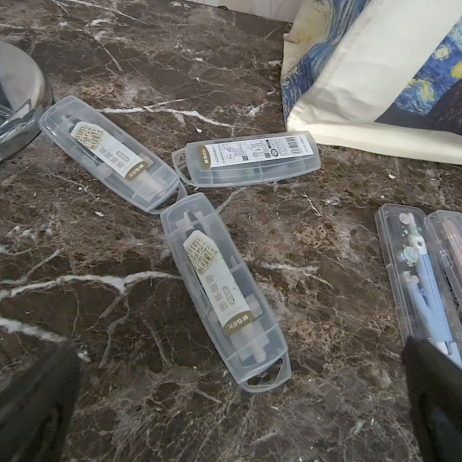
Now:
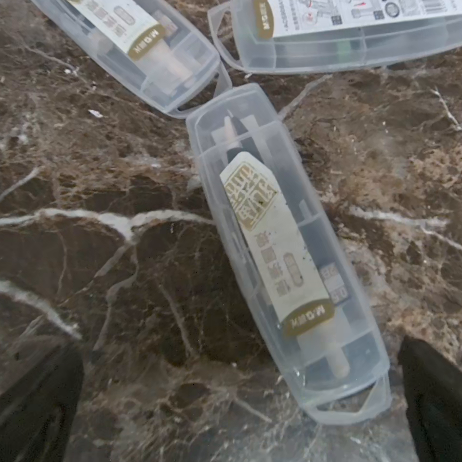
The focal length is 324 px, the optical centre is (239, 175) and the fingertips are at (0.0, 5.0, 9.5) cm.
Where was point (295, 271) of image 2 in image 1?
[229, 296]
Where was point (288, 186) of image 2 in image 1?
[223, 249]
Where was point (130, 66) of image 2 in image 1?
[123, 185]
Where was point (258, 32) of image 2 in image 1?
[202, 164]
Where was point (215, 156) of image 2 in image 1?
[179, 234]
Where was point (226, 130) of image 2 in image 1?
[185, 219]
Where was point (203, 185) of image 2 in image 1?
[171, 253]
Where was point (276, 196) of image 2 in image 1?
[217, 254]
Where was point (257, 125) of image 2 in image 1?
[203, 216]
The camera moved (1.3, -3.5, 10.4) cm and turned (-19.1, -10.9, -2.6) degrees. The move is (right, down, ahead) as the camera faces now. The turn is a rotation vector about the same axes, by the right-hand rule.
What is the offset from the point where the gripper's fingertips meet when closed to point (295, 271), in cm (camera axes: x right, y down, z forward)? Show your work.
Match in image 1: (229, 296)
Lens distortion: small
Without the rotation = (229, 296) rotated by (19.1, 10.9, 2.6) degrees = (287, 184)
Parallax in y = 184 - 271 = -87 px
Pixels from centre = 184 - 175 = 9 px
Depth = (focal length · move down - pixels from centre · move ahead) / parallax = (324 · (-3.5) - 9 · 10.4) / (-87) = (-1134 - 93.6) / (-87) = -1227.6 / (-87) = 14.1 cm
Right of the camera ≈ 2.4 cm
Down from the camera ≈ 3.9 cm
Offset = (right, down, depth) - fingertips = (2.4, 3.9, 14.1) - (0.0, 5.0, 9.5) = (2.4, -1.1, 4.6) cm
Is that point where the fingertips would close? no
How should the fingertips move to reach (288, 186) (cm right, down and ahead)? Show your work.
Match in image 1: (223, 249)
Lens distortion: small, but non-square pixels can throw off triangulation
Depth ≈ 14.4 cm
Right of the camera = (x - centre x) · depth / focal length = (288 - 239) · 14.4 / 324 = 2.2 cm
Down from the camera = (y - centre y) · depth / focal length = (186 - 175) · 14.4 / 324 = 0.5 cm
Offset = (right, down, depth) - fingertips = (2.2, 0.5, 14.4) - (0.0, 5.0, 9.5) = (2.2, -4.5, 4.9) cm
Is that point where the fingertips would close? no
